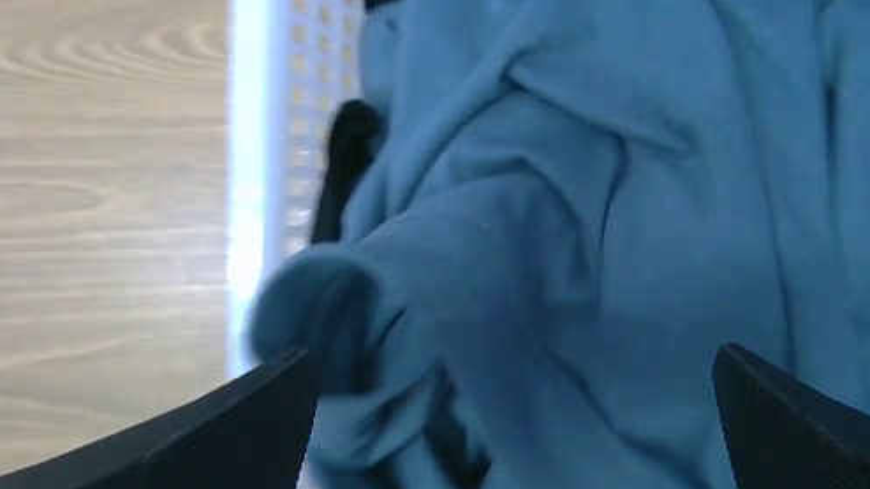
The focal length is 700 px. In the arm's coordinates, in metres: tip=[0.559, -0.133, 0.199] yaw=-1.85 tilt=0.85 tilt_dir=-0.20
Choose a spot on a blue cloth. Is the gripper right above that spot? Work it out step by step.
Blue cloth: at (751, 94)
Spot straight below the gripper: (538, 331)
Offset right in the picture ~ 0.064 m
Offset up in the picture ~ 0.068 m
Picture right, in the arm's axes = (cos(yaw), sin(yaw)) = (cos(-1.85), sin(-1.85)) = (-0.276, -0.961)
Picture up, in the arm's axes = (-sin(yaw), cos(yaw)) = (0.961, -0.276)
Move = offset right * picture right + offset up * picture up = 0.064 * (-0.276, -0.961) + 0.068 * (0.961, -0.276) = (0.048, -0.080) m
Target = tip + move = (0.559, -0.133) + (0.048, -0.080) = (0.607, -0.213) m
Length of the move = sqrt(0.048**2 + (-0.080)**2) = 0.093 m
Lined up (within 0.02 m)? 0.093 >= 0.02, so no
